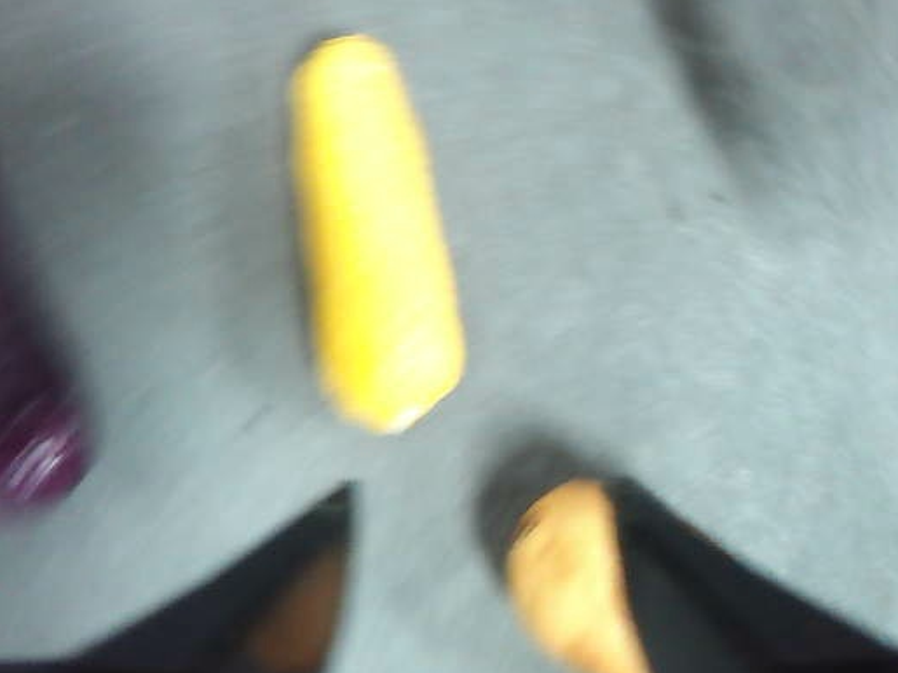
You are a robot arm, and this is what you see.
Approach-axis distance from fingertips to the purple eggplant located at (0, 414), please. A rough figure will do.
3 in
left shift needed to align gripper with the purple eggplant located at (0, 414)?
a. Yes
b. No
a. Yes
